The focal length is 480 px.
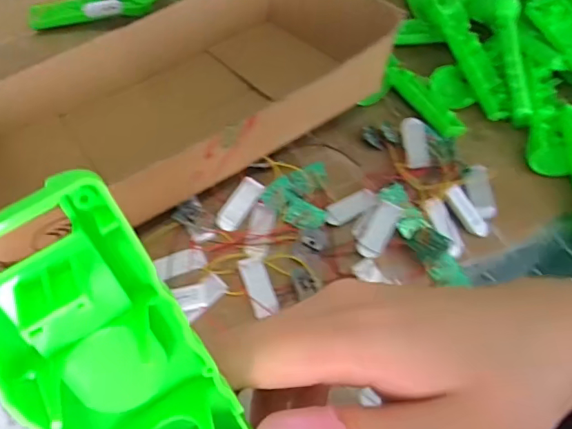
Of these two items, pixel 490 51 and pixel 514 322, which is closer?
pixel 514 322

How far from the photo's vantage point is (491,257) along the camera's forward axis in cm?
50.1

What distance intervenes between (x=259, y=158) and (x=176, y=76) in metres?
0.175

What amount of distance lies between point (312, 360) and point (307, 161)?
0.385 meters

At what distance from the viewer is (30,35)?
0.632m

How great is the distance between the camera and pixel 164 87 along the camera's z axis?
56.4 cm

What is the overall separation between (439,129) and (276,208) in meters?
0.210

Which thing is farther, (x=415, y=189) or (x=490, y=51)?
(x=490, y=51)

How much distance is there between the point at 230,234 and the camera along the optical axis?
0.459 meters

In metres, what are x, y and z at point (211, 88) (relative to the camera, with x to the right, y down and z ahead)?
(-0.091, -0.152, 0.574)

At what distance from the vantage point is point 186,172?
41.6 cm

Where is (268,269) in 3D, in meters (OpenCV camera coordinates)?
(-0.017, 0.051, 0.447)

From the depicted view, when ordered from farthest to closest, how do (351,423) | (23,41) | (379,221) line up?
(23,41)
(379,221)
(351,423)

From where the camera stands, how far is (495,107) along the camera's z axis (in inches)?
21.68

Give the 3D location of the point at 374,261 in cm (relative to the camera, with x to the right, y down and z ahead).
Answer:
(8.1, 4.4, 45.9)

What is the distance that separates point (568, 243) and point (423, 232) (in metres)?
0.162

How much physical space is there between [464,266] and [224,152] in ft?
0.846

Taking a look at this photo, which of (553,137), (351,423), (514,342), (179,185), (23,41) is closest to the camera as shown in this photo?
(351,423)

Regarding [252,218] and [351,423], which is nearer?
[351,423]

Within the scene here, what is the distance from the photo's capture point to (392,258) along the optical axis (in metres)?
0.461

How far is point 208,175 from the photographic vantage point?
0.436 m

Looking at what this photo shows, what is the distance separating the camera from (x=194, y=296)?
1.365 ft

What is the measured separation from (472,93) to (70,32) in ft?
1.743
